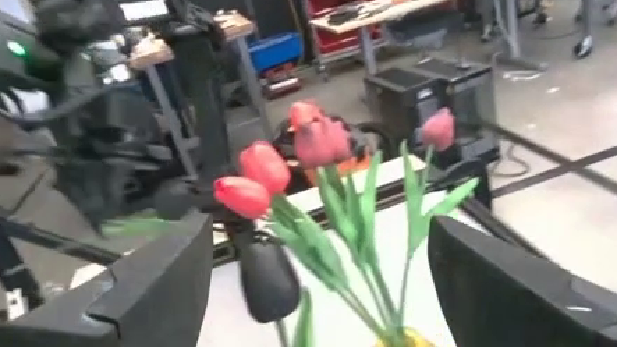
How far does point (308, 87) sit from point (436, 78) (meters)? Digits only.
2.01
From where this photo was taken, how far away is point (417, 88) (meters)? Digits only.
2.30
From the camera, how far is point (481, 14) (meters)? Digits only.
4.10
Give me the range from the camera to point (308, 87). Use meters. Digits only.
4.19
